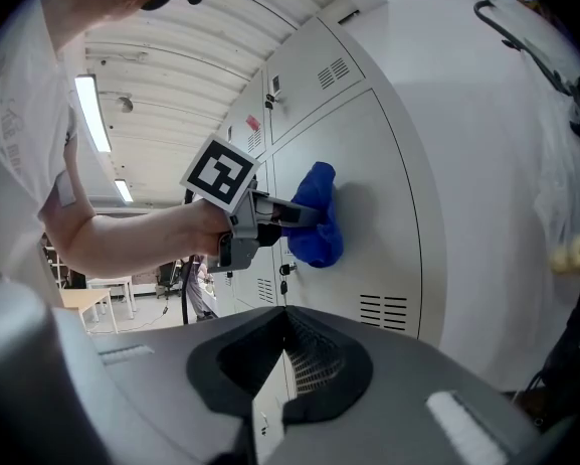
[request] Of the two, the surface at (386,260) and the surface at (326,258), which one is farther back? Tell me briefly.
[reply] The surface at (326,258), by depth.
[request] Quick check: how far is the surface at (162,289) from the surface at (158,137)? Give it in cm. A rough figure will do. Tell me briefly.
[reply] About 398 centimeters.
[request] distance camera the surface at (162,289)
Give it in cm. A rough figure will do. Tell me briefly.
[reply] About 343 centimeters from the camera.
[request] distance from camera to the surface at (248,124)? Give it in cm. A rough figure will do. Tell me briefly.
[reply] Around 45 centimeters.
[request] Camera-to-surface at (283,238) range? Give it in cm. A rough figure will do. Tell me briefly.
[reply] That's 33 centimeters.
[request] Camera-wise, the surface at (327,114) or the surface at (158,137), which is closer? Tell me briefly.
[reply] The surface at (327,114) sits closer.
